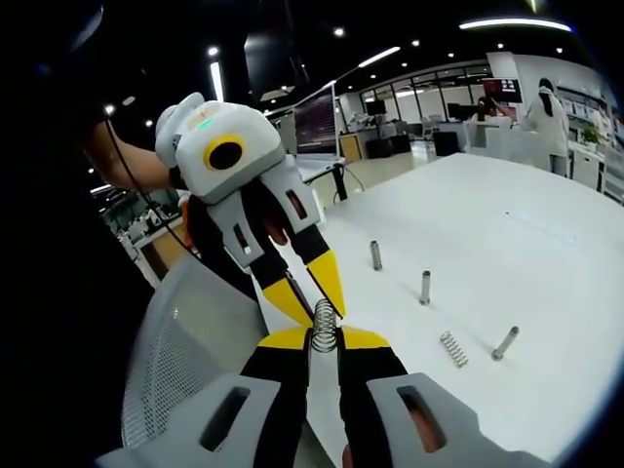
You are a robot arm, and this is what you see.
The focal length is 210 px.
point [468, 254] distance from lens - 0.309m
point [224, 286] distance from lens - 0.344m
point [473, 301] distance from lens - 0.230m
